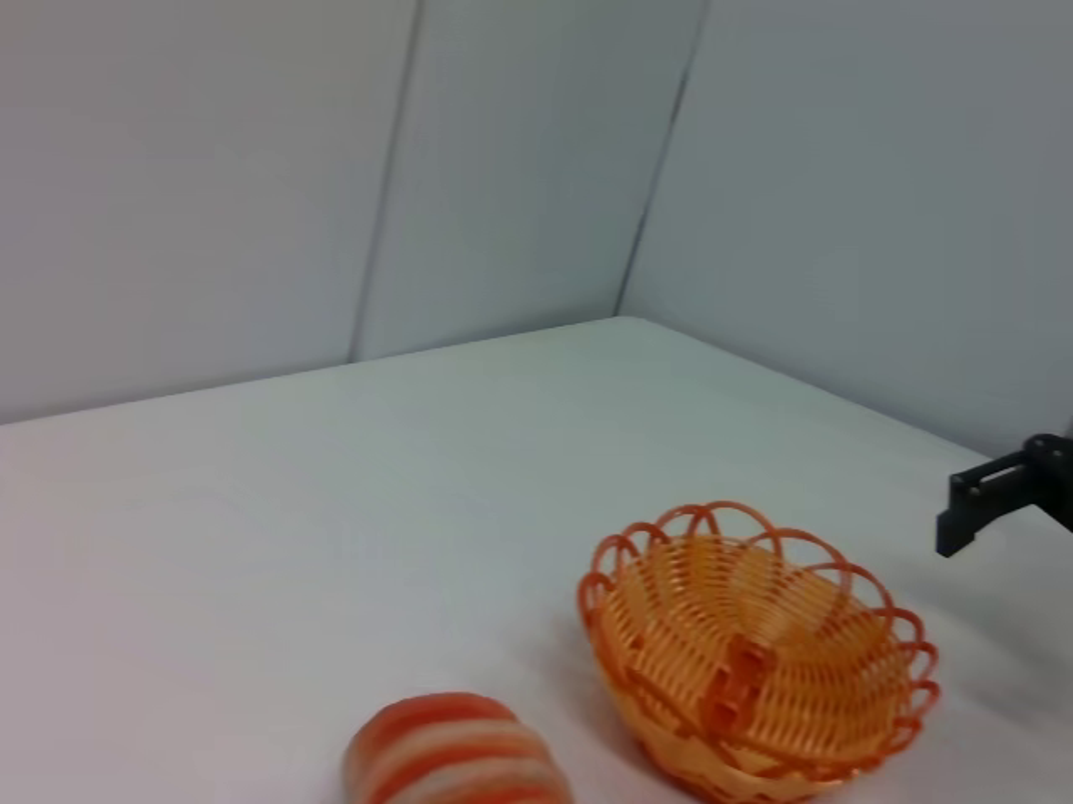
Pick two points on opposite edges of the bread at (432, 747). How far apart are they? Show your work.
Actual span ≈ 5.3 cm
Edge pixels: (347, 747), (547, 747)
Span in pixels = 547 - 347 = 200 px
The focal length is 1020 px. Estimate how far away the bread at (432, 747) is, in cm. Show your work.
Depth = focal length · actual span / span in pixels = 1020 · 5.3 / 200 = 27.0 cm
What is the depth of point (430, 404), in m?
0.591
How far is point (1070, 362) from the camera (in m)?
0.764
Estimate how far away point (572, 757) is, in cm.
33.6
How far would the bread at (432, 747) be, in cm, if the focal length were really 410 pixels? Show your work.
Depth = focal length · actual span / span in pixels = 410 · 5.3 / 200 = 10.9 cm
